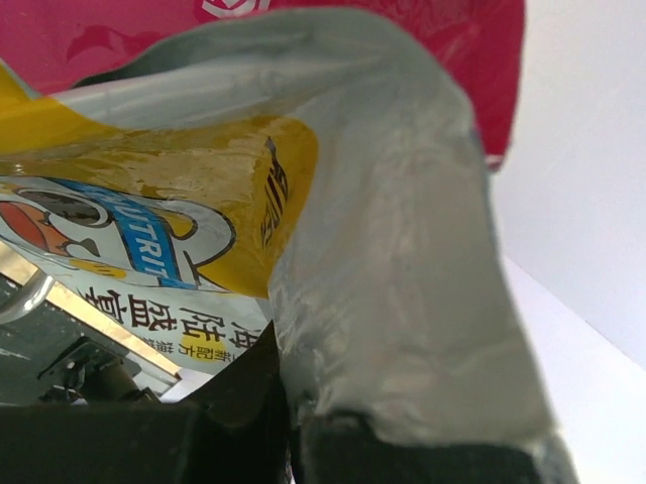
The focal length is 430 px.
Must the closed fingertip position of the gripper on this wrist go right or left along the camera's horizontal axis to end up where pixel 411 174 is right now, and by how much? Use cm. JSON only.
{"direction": "right", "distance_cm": 2.3}

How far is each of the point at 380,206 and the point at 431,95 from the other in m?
0.02

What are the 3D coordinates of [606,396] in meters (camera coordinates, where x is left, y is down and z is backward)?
(-0.596, 0.326, -0.903)

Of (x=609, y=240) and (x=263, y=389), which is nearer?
(x=263, y=389)

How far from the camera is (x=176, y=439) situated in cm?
3.2

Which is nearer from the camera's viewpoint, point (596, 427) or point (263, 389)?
point (263, 389)

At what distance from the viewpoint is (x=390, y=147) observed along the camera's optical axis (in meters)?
0.07

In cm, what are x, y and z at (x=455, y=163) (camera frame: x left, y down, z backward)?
(-2.1, -1.2, -6.8)

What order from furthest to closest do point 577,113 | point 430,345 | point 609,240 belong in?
point 609,240 > point 577,113 > point 430,345

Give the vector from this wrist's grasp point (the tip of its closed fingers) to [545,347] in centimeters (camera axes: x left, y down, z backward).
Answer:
(-49.6, 20.6, -79.7)

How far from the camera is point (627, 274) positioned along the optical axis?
804 millimetres

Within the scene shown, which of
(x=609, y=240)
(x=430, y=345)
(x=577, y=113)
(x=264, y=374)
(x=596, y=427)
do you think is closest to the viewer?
(x=430, y=345)

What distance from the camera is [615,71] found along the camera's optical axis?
598mm

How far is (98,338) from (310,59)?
1.916 ft

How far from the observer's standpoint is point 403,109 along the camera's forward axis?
0.07m

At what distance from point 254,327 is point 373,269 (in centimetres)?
15.7

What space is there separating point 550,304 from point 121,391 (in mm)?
897

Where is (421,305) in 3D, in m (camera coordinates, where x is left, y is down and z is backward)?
(-0.014, 0.009, -0.063)

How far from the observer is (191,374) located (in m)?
0.90

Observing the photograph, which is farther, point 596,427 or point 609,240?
point 596,427

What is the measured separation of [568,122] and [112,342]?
77.3 cm

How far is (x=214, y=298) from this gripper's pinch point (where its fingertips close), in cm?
6.9

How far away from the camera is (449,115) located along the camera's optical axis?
0.07 m

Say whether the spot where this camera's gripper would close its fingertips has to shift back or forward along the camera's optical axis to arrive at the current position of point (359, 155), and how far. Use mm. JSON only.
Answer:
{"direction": "back", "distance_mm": 71}

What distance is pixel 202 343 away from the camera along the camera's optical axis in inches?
9.27

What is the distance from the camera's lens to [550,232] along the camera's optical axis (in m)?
0.88
